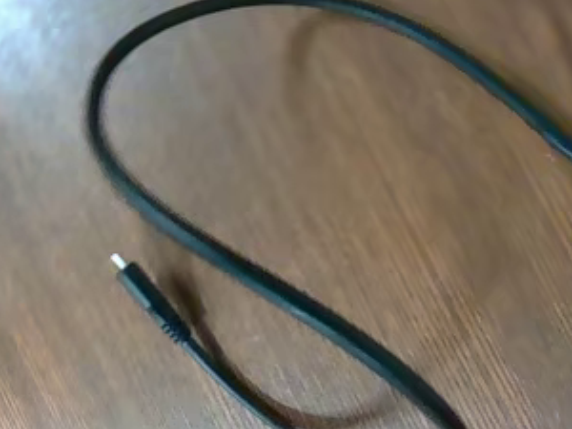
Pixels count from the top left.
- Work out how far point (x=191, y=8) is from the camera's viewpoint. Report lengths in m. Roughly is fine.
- Close to 0.25 m.
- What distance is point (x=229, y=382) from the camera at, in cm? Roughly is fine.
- Depth: 25 cm.
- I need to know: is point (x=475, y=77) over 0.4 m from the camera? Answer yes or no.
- no
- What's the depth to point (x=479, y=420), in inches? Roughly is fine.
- I'd estimate 9 in.
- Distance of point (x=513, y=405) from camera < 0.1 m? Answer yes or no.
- no
